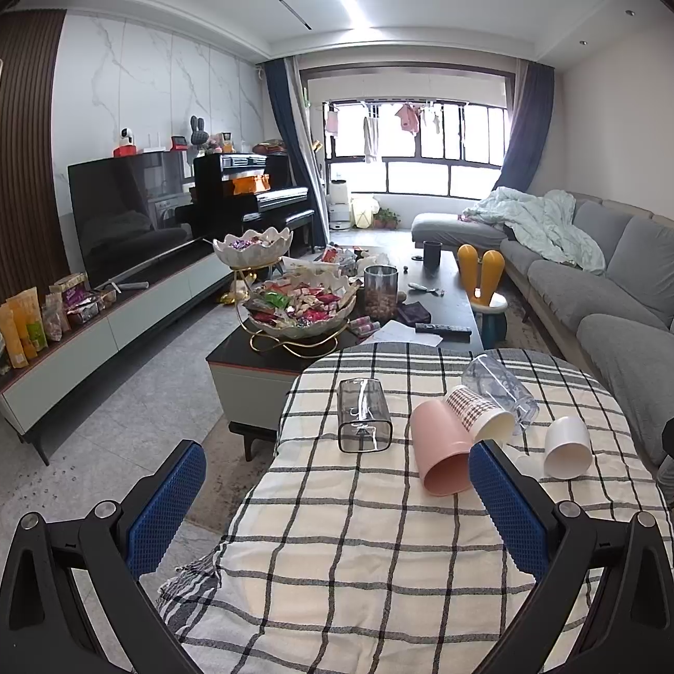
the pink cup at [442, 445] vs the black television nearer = The pink cup.
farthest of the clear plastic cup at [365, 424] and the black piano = The black piano.
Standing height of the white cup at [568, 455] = 2.6 inches.
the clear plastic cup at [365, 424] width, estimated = 2.9 inches.
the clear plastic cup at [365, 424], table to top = 0.7 inches.
